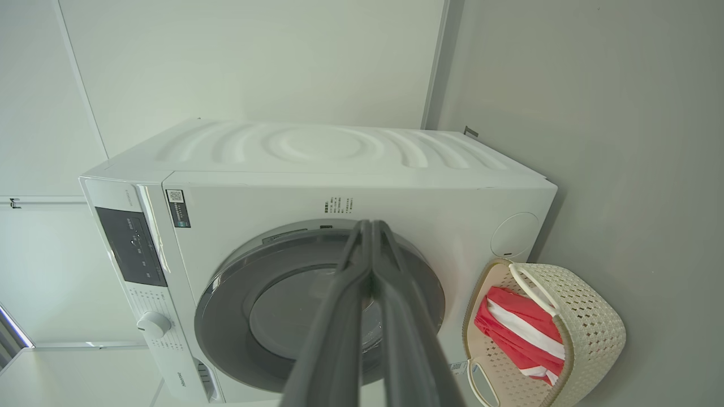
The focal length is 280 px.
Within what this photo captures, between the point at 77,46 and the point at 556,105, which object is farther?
the point at 77,46

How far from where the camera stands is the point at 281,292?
51.5 centimetres

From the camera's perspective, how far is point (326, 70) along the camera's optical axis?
0.922 m

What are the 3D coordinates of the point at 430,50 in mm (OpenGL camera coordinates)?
(233, 585, -913)

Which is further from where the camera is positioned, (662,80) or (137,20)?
(137,20)

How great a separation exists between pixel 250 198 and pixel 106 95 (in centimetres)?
91.3

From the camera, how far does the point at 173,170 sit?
0.452 meters

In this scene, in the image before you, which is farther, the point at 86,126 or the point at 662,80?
the point at 86,126

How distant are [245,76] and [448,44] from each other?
0.688m

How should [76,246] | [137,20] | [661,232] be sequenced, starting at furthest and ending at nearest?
1. [76,246]
2. [137,20]
3. [661,232]

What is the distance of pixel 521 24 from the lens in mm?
653

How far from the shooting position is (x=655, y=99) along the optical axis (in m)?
0.377

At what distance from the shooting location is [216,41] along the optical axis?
854mm

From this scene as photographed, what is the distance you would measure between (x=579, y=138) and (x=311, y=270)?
1.822 ft

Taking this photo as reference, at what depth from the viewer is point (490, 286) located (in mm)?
547

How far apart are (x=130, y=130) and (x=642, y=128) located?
1.386 m

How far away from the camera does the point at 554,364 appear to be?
422 millimetres

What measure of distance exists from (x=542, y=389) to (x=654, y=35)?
0.595 m

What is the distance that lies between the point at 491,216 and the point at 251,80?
2.862 feet

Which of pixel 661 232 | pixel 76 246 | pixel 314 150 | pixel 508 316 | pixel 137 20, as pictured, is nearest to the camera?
pixel 661 232

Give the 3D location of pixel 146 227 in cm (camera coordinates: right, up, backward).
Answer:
(-35.2, -0.4, -44.8)

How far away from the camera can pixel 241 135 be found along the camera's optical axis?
63.7 centimetres

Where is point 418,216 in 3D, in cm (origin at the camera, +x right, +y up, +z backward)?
(10.1, 1.6, -48.3)
